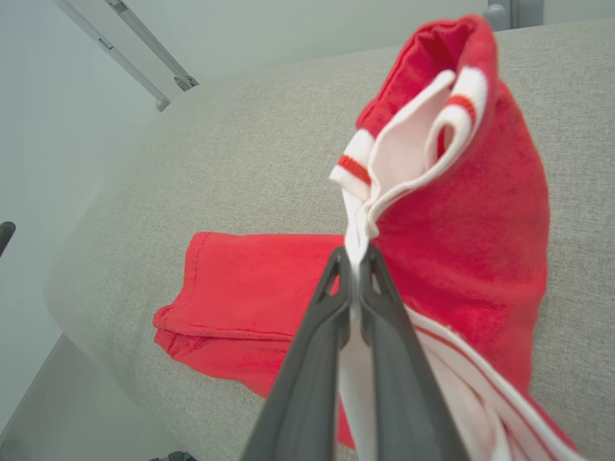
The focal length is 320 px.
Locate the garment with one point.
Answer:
[471, 256]

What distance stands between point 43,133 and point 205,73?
1.541 feet

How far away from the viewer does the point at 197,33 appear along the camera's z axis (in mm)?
897

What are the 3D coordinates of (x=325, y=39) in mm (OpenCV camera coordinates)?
(43, -447, 727)

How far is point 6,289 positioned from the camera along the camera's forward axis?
0.786m

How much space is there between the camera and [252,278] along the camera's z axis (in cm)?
27.3

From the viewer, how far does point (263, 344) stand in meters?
0.237

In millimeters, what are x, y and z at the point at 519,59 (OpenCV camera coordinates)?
(192, -156, 261)

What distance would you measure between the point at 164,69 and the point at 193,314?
105.6cm

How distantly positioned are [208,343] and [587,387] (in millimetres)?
255

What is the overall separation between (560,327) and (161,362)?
327mm

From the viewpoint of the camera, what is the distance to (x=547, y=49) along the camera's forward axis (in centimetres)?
25.3

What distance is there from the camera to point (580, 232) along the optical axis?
0.168m

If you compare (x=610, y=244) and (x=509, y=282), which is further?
(x=610, y=244)

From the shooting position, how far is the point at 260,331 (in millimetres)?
239

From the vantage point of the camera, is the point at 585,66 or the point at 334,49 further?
the point at 334,49

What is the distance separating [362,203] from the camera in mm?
91
